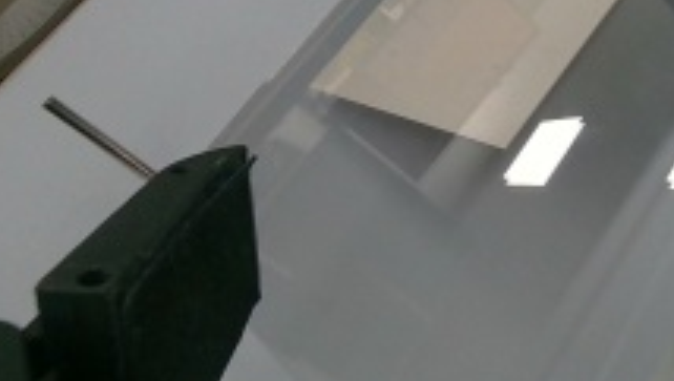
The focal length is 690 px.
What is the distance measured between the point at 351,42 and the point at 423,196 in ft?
0.33

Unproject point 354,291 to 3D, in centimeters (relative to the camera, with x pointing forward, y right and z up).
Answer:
(24.3, 0.7, -3.5)

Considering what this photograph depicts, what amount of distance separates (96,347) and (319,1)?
0.984 feet

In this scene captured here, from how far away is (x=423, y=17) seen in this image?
298 millimetres

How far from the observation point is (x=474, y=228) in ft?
0.75

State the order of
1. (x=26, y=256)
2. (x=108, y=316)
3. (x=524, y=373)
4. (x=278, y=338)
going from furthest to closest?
(x=26, y=256), (x=278, y=338), (x=524, y=373), (x=108, y=316)

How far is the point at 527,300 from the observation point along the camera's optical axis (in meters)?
0.21

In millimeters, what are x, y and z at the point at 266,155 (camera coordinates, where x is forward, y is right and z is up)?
(306, -30, 15)

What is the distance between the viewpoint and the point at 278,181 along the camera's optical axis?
0.961 feet

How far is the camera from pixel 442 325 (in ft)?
0.71

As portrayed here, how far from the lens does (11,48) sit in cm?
186.8

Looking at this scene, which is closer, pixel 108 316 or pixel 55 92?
pixel 108 316

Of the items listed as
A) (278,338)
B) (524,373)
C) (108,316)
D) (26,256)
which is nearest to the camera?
(108,316)

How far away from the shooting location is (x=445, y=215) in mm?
238

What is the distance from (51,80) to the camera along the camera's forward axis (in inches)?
17.52

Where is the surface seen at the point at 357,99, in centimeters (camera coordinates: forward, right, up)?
(29.4, 1.0, 3.9)

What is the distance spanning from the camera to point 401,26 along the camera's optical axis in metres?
0.30

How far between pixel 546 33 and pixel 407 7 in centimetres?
7.5

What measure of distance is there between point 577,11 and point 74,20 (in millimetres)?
349

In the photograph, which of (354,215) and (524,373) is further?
(354,215)

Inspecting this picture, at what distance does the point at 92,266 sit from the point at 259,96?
264 mm

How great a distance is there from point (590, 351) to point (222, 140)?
19.8 centimetres

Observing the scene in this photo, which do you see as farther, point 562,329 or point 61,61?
point 61,61
